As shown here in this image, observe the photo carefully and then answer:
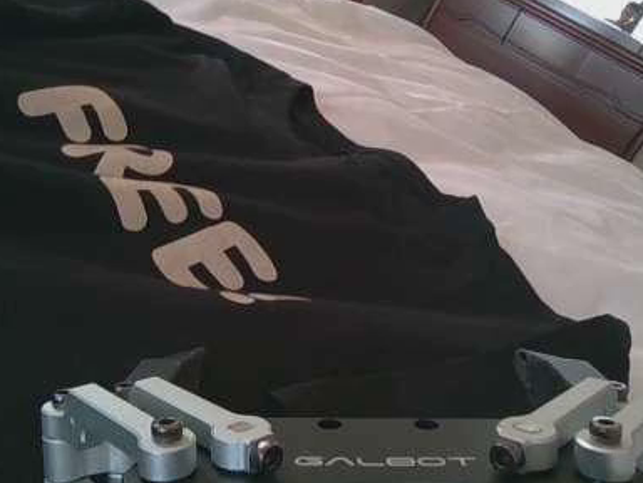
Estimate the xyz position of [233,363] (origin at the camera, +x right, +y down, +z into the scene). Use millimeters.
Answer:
(-30, 41, 226)

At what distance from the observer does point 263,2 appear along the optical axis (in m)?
0.856

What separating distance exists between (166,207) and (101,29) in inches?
6.55

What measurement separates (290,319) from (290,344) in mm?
15

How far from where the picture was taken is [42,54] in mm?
341

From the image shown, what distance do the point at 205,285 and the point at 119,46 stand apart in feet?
0.643

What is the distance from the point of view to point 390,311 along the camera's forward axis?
0.304 metres

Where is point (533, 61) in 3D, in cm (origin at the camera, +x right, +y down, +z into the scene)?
(92.8, -79.0, 281.9)

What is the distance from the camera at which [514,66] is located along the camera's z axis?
2857 millimetres

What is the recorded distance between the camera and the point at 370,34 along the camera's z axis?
121.7 cm

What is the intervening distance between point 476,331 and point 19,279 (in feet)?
0.700

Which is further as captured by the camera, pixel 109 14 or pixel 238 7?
pixel 238 7

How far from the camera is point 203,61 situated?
0.441 m

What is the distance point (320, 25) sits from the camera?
0.931 metres

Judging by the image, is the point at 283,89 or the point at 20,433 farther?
the point at 283,89

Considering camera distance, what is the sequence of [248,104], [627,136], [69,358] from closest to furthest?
[69,358] < [248,104] < [627,136]

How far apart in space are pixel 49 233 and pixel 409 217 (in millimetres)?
225

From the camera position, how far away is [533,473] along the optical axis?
0.122 metres

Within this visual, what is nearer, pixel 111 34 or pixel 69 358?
pixel 69 358

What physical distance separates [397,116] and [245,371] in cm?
42.3

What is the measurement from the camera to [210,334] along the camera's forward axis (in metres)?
0.232

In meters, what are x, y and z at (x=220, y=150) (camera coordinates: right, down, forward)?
(-0.056, -0.051, 0.365)

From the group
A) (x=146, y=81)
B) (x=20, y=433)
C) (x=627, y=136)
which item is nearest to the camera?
(x=20, y=433)
